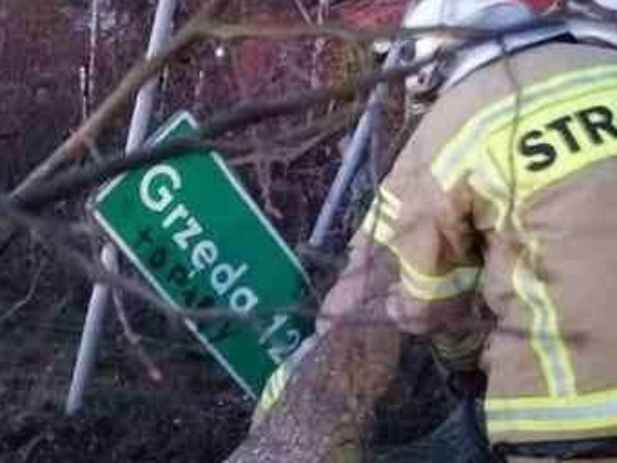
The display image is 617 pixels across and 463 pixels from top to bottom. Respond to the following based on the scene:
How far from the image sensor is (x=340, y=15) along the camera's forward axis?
6.34 metres

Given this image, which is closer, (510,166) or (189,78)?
(510,166)

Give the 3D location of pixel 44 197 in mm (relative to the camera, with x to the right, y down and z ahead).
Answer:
(-301, -40, 1471)

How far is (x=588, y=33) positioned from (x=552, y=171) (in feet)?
1.38

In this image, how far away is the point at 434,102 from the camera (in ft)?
9.30

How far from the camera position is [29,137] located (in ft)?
20.5

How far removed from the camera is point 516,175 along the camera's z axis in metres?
2.56

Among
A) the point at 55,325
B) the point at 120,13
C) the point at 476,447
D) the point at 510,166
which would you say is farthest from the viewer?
the point at 120,13

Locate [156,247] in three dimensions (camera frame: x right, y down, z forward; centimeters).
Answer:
(-42, 5, 359)

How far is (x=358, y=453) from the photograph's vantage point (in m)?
3.14

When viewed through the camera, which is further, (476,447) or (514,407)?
(476,447)

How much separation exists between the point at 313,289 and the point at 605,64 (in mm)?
1269

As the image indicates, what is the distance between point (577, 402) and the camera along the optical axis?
2545 mm

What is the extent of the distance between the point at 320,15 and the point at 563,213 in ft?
10.7

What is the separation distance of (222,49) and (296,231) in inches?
34.5

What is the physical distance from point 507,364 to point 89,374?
2011 mm

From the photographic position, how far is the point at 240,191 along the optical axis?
362 centimetres

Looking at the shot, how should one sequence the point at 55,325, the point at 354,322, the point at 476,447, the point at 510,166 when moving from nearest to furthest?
the point at 354,322 → the point at 510,166 → the point at 476,447 → the point at 55,325

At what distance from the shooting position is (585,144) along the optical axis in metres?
2.53

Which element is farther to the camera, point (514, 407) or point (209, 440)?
point (209, 440)

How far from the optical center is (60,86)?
666 centimetres

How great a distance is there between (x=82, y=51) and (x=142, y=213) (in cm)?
360

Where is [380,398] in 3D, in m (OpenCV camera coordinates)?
(0.18, 0.42, 3.28)
